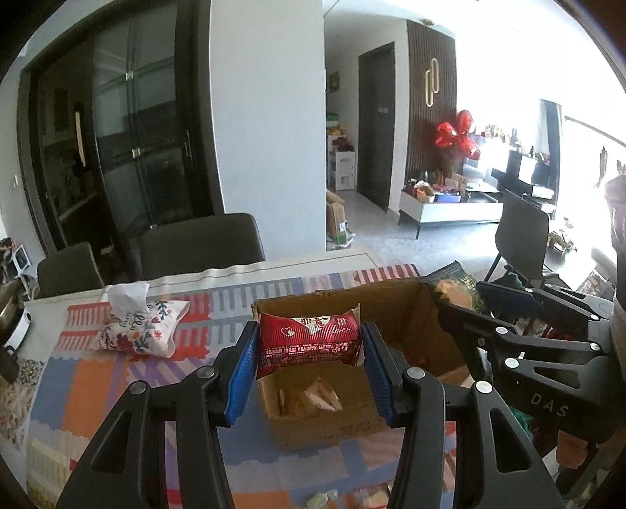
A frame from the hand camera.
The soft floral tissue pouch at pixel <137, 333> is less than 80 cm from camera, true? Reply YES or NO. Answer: YES
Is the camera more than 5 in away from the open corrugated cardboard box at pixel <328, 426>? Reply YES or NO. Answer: YES
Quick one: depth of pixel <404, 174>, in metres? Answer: 2.250 m
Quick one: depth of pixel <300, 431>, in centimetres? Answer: 18.6 cm
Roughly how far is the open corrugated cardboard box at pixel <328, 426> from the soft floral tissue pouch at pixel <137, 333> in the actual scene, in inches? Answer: 14.4 in
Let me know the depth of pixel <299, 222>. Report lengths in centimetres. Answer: 144.6 cm
